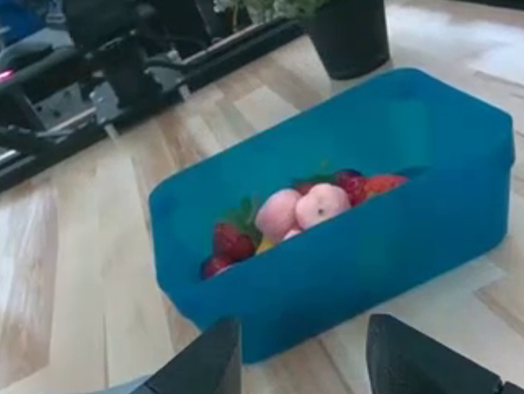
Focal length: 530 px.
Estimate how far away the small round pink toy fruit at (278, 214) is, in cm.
31.2
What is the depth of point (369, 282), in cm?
26.9
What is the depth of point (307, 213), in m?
0.306
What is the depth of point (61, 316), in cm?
40.0
